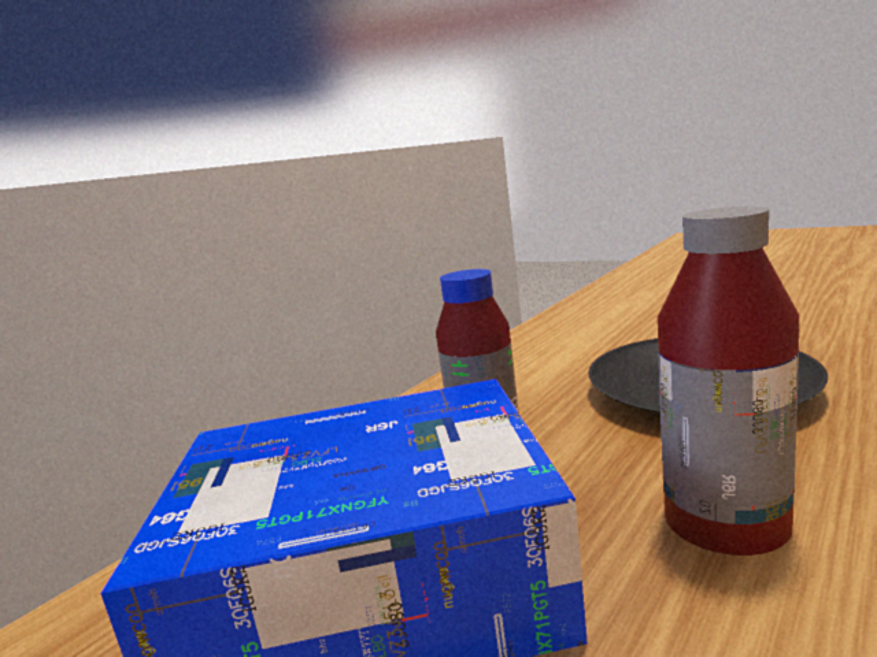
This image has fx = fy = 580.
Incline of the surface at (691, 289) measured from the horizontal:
64 degrees
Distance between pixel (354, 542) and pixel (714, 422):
5.6 inches
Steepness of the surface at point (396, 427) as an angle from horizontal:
0 degrees
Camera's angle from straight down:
74 degrees
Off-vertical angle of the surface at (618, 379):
67 degrees
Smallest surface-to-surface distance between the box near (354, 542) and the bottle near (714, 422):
2.3 inches
